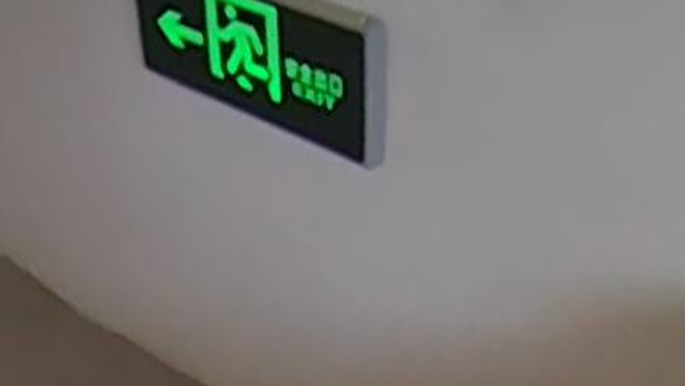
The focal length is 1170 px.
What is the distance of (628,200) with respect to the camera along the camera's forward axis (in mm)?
1130

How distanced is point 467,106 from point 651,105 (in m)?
0.166

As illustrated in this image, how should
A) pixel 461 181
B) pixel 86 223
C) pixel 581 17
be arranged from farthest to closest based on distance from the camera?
pixel 86 223 → pixel 461 181 → pixel 581 17

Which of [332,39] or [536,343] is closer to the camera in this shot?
[332,39]

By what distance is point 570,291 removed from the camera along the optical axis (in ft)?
3.869

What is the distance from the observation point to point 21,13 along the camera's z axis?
4.198 feet

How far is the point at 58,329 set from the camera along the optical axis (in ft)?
4.985

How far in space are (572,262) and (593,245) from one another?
1.08 inches

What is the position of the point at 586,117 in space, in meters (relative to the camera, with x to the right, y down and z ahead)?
(0.220, -0.068, 1.073)

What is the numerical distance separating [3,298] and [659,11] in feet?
3.125

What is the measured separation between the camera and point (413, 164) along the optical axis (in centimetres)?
108.9

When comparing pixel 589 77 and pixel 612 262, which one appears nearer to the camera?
pixel 589 77

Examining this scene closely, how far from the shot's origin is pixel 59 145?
155.7cm

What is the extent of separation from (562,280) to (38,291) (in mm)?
762

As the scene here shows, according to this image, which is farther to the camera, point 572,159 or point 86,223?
point 86,223

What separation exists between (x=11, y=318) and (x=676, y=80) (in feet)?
3.018

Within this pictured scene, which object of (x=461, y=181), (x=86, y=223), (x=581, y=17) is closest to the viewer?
(x=581, y=17)

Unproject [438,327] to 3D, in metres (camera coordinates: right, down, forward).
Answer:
(0.098, 0.138, 1.207)

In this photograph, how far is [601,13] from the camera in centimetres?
101.2

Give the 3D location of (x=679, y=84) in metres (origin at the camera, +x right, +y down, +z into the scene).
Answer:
(0.301, -0.097, 1.064)

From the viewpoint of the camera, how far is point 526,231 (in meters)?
1.149

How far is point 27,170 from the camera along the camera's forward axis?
1.582 meters

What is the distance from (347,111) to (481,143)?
128 mm
